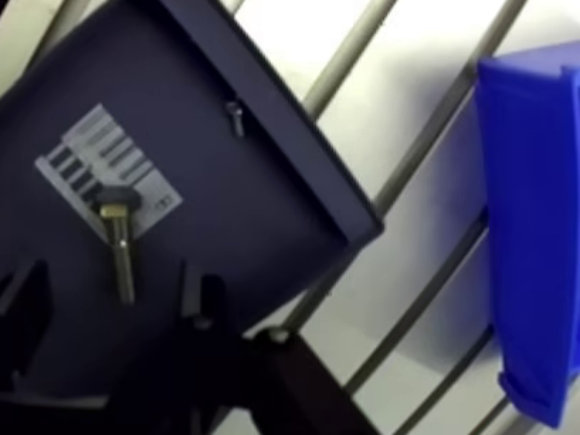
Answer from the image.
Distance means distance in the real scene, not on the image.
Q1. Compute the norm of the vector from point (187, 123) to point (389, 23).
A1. approx. 9.0 centimetres

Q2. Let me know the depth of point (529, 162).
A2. approx. 19.2 centimetres

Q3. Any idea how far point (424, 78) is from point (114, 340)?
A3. approx. 17.4 centimetres

